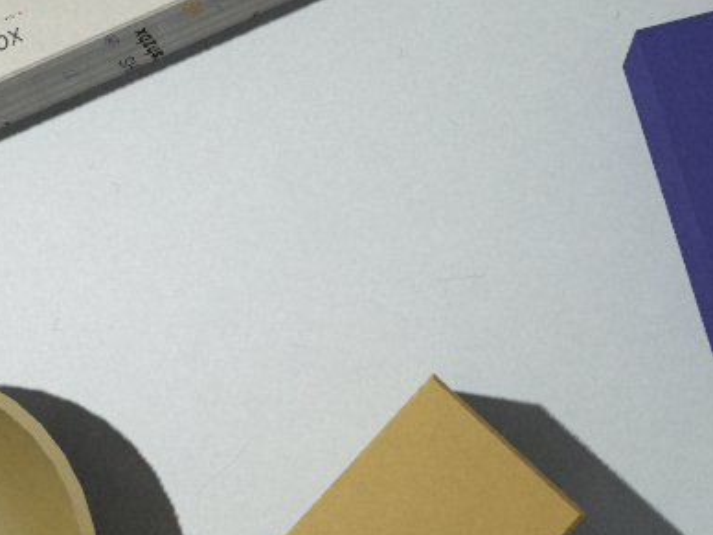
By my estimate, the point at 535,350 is 25 centimeters from the camera.
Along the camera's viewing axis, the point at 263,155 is 27 centimeters out.
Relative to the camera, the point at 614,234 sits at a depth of 26 centimeters.
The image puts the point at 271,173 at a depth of 27 centimeters.
